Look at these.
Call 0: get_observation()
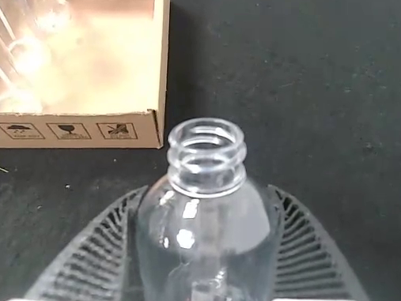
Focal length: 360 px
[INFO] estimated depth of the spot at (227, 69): 29.4 cm
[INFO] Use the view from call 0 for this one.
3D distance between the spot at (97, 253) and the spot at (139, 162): 14.7 cm
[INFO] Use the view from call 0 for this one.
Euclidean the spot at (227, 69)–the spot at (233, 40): 3.2 cm
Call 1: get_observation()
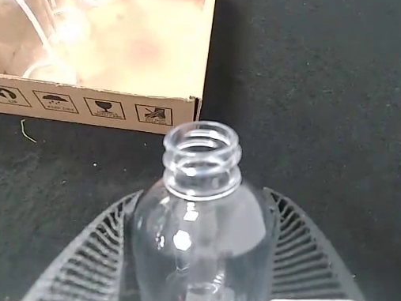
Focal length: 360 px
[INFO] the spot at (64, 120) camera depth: 25.4 cm
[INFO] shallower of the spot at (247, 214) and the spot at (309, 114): The spot at (247, 214)
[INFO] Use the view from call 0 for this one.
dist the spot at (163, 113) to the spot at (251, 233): 15.2 cm
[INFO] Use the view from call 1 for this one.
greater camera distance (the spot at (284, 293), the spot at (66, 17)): The spot at (66, 17)
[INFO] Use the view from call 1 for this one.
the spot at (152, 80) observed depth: 27.1 cm
